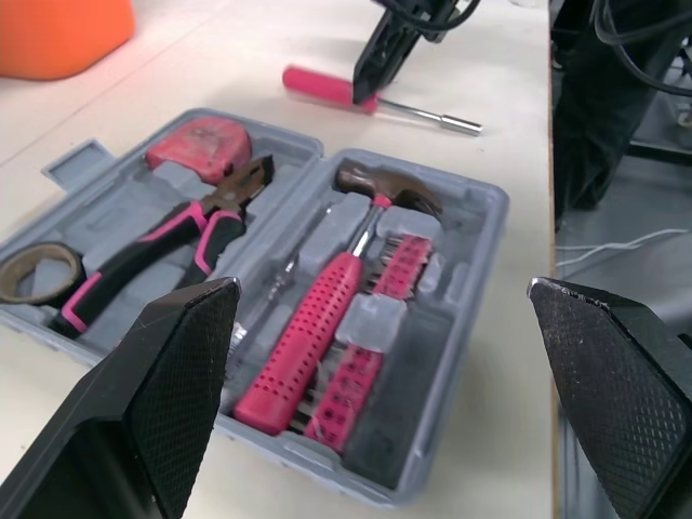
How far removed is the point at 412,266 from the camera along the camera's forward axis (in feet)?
0.765

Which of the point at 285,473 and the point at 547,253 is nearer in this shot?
the point at 285,473

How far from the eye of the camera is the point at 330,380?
19.3 centimetres

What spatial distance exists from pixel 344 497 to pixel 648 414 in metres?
0.134

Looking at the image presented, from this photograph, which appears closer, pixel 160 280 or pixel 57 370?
pixel 57 370

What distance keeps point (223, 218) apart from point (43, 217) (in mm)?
104

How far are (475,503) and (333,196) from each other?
0.188 meters

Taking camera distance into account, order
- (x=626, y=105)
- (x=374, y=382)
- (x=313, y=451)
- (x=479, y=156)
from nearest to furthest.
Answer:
1. (x=313, y=451)
2. (x=374, y=382)
3. (x=479, y=156)
4. (x=626, y=105)

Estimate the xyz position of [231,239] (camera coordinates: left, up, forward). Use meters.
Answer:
(0.067, 0.011, 0.242)

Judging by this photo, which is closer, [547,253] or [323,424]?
[323,424]

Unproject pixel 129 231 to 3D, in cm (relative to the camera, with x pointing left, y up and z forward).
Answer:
(12.9, 1.6, 24.4)

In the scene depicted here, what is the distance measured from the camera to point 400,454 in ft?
0.578

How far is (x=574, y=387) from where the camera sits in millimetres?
82

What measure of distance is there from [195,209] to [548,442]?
0.222m

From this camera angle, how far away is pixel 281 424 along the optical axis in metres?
0.171

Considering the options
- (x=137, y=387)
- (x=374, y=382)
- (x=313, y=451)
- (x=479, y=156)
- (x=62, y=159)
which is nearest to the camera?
(x=137, y=387)

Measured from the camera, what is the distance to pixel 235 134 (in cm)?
29.7

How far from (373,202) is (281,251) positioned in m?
0.069

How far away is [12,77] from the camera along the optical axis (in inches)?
15.41

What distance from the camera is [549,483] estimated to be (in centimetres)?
17.8

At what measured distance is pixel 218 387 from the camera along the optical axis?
8.7 cm

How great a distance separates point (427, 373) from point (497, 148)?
8.61 inches

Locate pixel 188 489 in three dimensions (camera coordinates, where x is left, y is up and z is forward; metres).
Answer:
(0.028, -0.040, 0.072)
